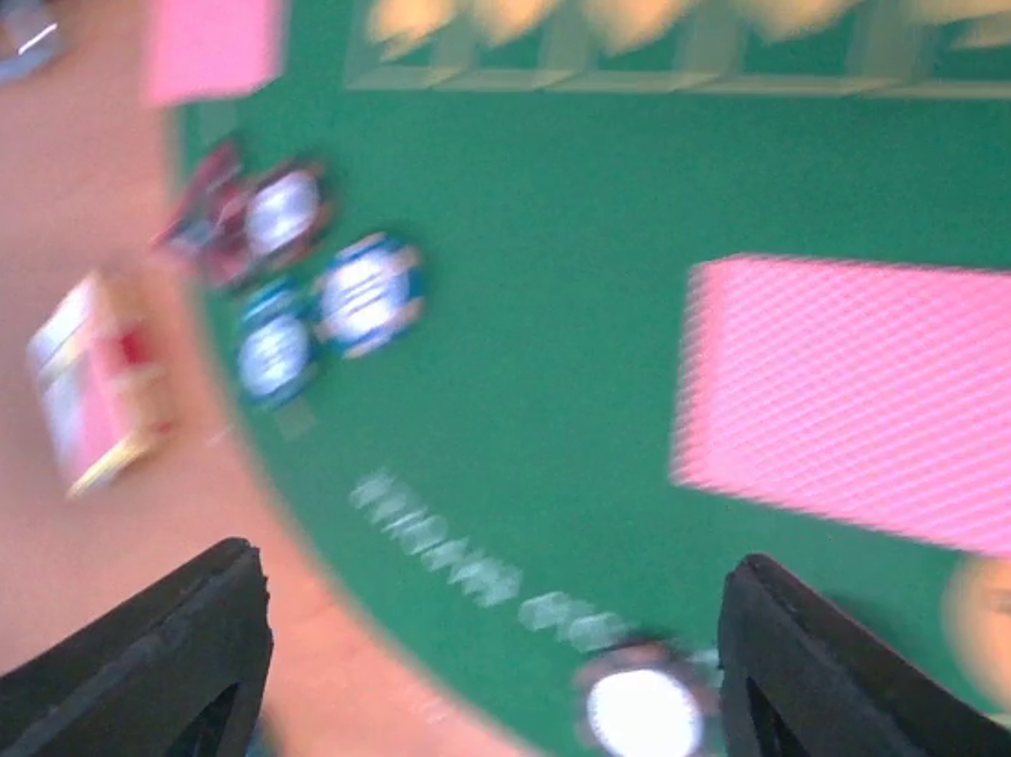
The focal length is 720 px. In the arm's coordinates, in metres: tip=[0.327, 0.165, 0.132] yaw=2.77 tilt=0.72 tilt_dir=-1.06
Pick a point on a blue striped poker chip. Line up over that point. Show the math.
Blue striped poker chip: pixel (370, 287)
Where the gripper would land: (751, 457)
Gap right in the image: about -0.131 m
Gap up in the image: about 0.048 m
Image right, in the arm's axes = (cos(yaw), sin(yaw)) = (cos(2.77), sin(2.77)) = (-0.932, 0.363)
Image up, in the arm's axes = (-sin(yaw), cos(yaw)) = (-0.363, -0.932)
Move = gap right * image right + gap up * image up = -0.131 * (-0.932, 0.363) + 0.048 * (-0.363, -0.932) = (0.105, -0.092) m
Goal = tip + move = (0.327, 0.165) + (0.105, -0.092) = (0.432, 0.073) m
Length of the move = sqrt(0.105^2 + (-0.092)^2) = 0.140 m
Lined up already (within 0.02 m)? 0.140 >= 0.02, so no
